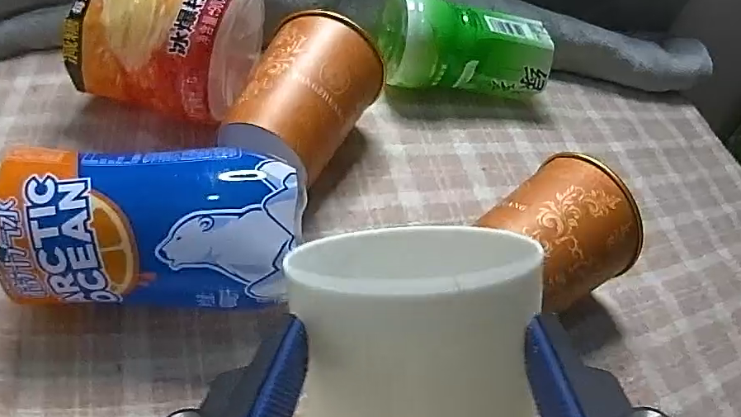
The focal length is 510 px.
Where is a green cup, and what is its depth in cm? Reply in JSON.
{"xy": [469, 49], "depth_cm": 31.7}
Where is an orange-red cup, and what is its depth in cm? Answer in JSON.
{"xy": [163, 41], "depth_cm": 21.1}
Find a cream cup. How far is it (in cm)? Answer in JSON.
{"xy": [419, 389], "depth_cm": 10.9}
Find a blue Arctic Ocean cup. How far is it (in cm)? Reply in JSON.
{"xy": [147, 223], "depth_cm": 15.5}
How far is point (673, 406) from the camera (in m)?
0.226
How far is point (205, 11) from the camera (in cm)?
21.3
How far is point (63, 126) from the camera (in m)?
0.234
